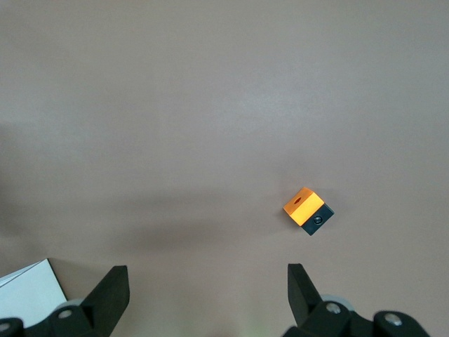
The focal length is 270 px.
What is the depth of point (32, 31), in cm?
60.6
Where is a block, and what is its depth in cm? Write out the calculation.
Pixel: (306, 208)
Edges: (294, 196), (322, 224)
Size in the image = √((322 - 294)² + (224 - 196)²) = 40 px
Actual size ≈ 8.6 cm
Depth = focal length · actual size / size in the image = 270 · 8.6 / 40 = 58.0 cm
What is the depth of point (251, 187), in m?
0.641
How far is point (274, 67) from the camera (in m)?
0.612
